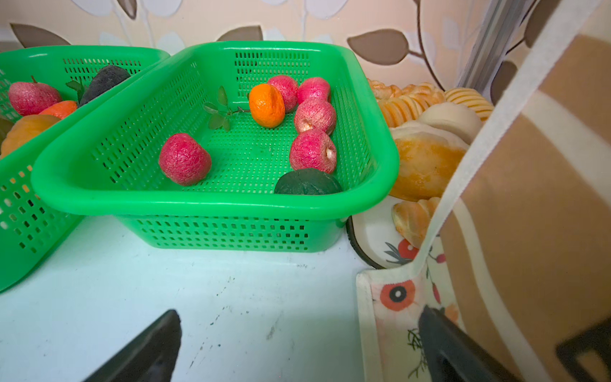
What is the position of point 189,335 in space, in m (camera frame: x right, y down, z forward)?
(-0.086, 0.101, 0.180)

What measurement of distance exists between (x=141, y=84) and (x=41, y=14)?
13.08 inches

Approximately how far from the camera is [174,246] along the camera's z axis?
0.218 m

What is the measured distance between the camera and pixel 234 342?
0.178m

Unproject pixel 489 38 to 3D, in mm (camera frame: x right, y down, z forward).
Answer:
(306, -239, 401)

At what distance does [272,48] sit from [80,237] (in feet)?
1.185

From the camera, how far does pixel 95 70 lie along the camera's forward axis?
0.382 meters

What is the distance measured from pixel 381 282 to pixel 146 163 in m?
0.255

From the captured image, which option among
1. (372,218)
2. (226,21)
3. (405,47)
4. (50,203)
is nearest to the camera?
(50,203)

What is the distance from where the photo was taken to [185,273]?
21.4 cm

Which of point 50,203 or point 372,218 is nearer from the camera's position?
point 50,203

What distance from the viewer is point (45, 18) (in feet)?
1.281

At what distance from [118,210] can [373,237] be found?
20.4 cm

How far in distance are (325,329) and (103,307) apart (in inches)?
7.00

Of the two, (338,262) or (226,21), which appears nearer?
(338,262)

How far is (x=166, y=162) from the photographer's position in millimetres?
250

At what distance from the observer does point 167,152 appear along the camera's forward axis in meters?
0.250

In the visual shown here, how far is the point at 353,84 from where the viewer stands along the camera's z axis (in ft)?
0.935

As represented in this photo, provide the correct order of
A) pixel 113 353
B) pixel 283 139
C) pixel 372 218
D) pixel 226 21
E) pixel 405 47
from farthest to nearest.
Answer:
pixel 405 47, pixel 226 21, pixel 283 139, pixel 372 218, pixel 113 353

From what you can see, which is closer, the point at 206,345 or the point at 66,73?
the point at 206,345

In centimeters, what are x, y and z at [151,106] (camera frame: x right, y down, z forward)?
(-17.4, -9.0, 26.8)

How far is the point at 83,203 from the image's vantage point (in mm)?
143

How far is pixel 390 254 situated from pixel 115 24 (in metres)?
0.541
